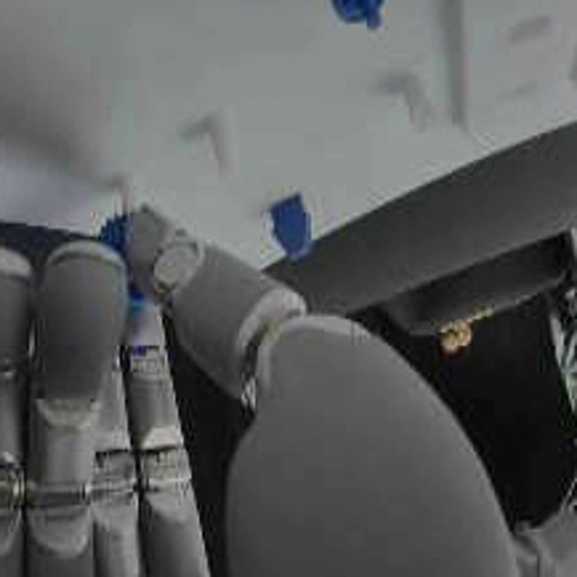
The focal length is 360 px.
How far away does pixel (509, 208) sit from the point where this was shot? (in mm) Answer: 340 millimetres
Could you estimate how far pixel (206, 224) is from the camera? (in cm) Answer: 19.1 centimetres
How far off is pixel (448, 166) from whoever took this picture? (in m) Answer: 0.213 metres
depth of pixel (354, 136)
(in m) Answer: 0.163 metres
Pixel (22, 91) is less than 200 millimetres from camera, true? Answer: yes
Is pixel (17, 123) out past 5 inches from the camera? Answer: no
